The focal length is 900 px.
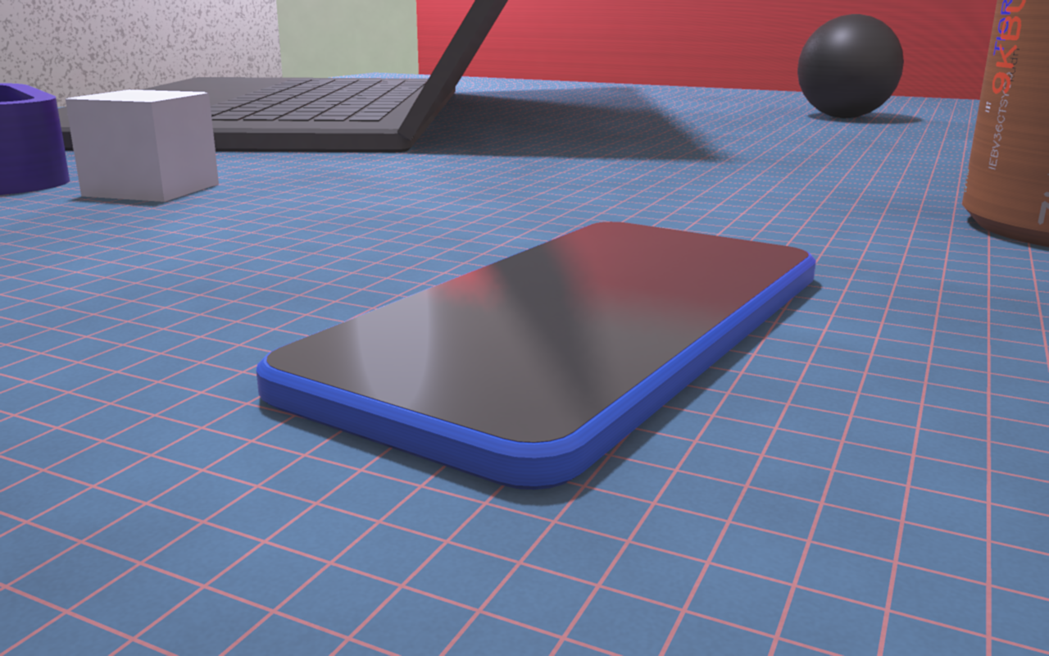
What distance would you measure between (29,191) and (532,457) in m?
0.31

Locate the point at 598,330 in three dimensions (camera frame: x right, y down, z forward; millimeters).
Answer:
(16, 0, 188)

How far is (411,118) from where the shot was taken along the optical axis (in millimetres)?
452

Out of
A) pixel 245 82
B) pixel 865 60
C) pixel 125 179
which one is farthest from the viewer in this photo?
pixel 245 82

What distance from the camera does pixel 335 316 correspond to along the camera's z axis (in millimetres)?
220

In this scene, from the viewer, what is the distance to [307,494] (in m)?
0.14

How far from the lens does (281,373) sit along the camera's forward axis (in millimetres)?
166

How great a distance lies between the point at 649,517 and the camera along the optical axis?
13.5 centimetres

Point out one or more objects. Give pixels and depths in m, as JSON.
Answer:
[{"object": "laptop", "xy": [333, 102], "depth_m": 0.561}, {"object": "ball", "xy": [850, 66], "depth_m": 0.568}]

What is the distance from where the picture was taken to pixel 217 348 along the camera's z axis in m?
0.20

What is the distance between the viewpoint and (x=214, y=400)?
0.17 meters

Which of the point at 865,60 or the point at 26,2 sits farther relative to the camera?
the point at 26,2

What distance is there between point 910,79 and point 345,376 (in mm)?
826

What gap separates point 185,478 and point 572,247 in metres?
0.14

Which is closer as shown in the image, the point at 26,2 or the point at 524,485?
the point at 524,485

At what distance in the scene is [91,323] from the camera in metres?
0.21

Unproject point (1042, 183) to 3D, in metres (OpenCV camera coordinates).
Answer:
(0.161, -0.045, 0.279)

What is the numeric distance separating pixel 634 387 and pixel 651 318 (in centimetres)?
3.8
